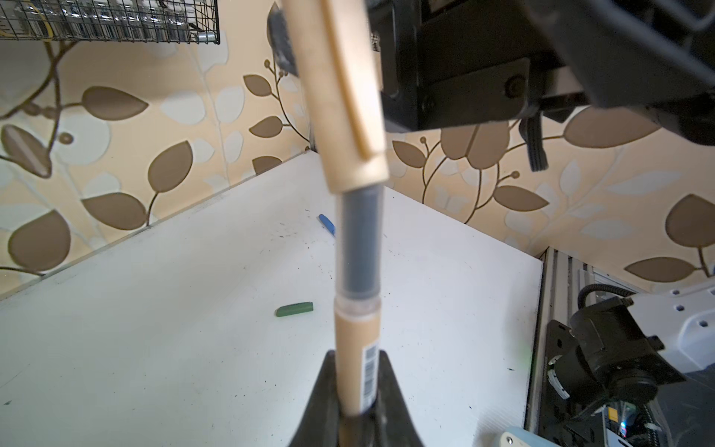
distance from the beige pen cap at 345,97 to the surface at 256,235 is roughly 53.3 cm
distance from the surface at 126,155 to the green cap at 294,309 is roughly 41.1 cm
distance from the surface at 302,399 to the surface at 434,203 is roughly 56.2 cm
